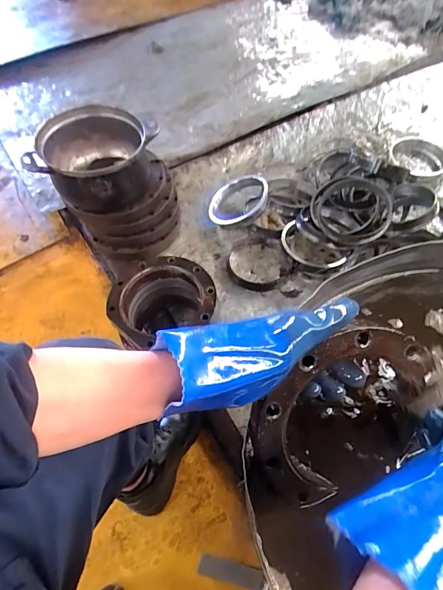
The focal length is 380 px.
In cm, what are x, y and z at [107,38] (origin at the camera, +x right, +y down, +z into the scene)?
(-45.7, -103.4, 174.3)

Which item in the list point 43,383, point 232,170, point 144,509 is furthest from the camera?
point 232,170

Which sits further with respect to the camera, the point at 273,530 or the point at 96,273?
the point at 96,273

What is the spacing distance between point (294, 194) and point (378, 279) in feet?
2.057

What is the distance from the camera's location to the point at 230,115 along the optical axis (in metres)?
1.437

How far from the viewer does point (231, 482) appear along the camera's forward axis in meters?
0.734

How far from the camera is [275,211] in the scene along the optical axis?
1.054 m

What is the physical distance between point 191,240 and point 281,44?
41.50 inches

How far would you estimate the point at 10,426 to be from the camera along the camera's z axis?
29.2 centimetres

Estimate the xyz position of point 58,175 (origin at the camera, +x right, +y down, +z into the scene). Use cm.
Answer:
(-33.7, -24.3, 86.3)

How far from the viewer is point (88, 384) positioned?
325 mm

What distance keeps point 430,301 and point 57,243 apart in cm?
98.8

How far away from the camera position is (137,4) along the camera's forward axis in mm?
2078

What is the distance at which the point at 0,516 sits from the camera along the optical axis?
13.06 inches

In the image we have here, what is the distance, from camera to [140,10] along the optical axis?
6.990ft

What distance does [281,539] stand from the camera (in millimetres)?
397

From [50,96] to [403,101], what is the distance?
1.251 m

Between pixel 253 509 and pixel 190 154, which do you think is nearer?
pixel 253 509

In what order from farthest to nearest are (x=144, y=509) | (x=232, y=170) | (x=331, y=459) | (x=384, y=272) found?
(x=232, y=170)
(x=144, y=509)
(x=384, y=272)
(x=331, y=459)

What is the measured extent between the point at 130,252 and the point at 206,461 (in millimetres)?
558

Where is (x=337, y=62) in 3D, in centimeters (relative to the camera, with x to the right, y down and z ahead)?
(41.9, -81.7, 145.0)

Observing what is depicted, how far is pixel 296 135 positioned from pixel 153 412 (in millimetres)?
1100

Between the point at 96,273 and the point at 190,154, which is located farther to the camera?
the point at 190,154
